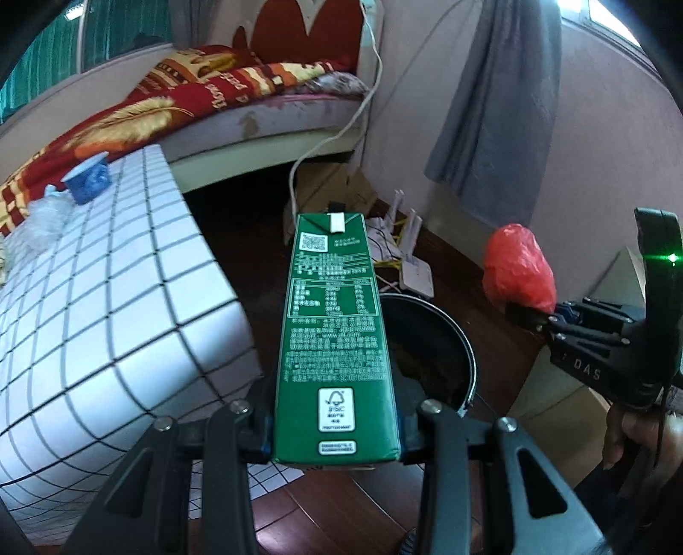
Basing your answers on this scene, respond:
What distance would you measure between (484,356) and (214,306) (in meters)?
0.717

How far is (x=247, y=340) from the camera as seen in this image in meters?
0.151

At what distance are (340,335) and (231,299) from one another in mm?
79

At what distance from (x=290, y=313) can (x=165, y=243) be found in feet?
0.460

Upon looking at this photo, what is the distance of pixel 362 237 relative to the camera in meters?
0.133

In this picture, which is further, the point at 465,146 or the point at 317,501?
the point at 465,146

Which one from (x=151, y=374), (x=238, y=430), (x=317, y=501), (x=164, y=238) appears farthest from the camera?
(x=317, y=501)

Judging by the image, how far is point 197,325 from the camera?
0.423 feet

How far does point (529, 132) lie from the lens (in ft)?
1.130

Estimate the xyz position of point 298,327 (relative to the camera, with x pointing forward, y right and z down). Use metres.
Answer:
(0.095, -0.013, 0.013)

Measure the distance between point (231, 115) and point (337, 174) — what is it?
1.611 feet

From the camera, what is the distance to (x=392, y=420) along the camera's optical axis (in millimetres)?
70

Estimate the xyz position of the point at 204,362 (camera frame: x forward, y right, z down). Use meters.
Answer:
(0.133, -0.074, 0.041)

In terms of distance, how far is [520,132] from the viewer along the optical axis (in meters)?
0.359

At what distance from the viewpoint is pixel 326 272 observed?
0.378 feet

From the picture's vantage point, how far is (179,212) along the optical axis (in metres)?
0.200

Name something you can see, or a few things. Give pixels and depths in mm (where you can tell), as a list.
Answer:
- bed (239, 93): 486 mm
- green milk carton (333, 325): 95 mm
- white checked cloth (98, 298)
- blue cup (88, 181)
- bin (431, 342): 442 mm

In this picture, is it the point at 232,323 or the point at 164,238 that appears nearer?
the point at 232,323
